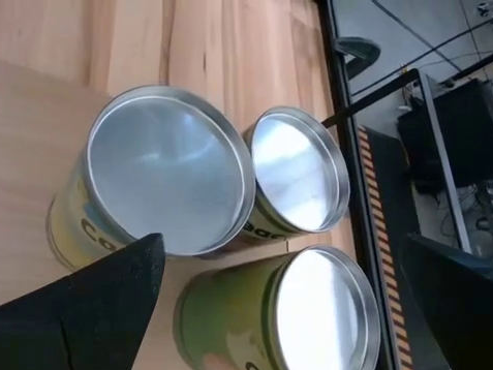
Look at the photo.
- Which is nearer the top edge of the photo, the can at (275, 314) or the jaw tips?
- The jaw tips are nearer the top of the photo than the can at (275, 314).
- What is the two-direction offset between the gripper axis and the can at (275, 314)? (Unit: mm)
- Move 3 millimetres to the left and 41 millimetres down.
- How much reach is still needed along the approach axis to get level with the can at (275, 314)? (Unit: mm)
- 14 millimetres ahead.
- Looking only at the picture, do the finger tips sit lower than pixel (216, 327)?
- No.
